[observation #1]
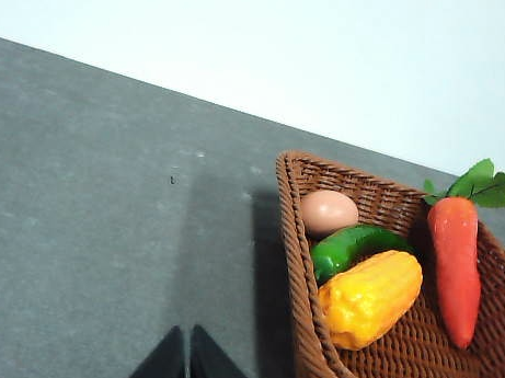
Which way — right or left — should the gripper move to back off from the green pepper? left
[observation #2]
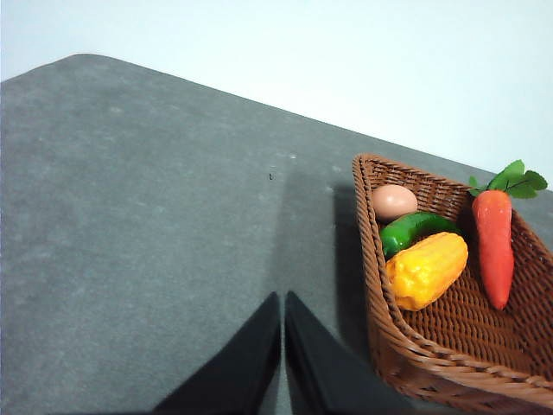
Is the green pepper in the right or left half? right
